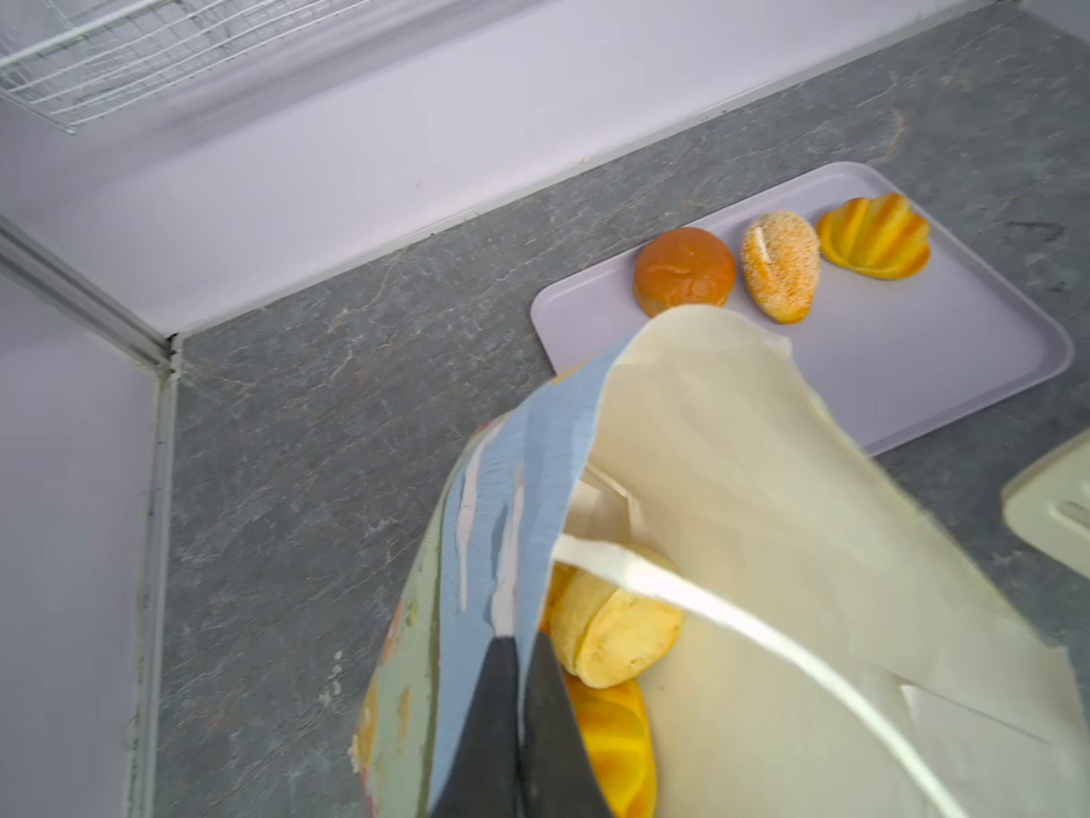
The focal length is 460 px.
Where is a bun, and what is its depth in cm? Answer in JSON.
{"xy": [687, 260], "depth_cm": 42.2}
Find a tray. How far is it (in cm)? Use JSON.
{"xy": [913, 350], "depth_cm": 39.3}
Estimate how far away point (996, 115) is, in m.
0.492
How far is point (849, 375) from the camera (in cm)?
39.4
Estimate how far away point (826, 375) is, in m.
0.398
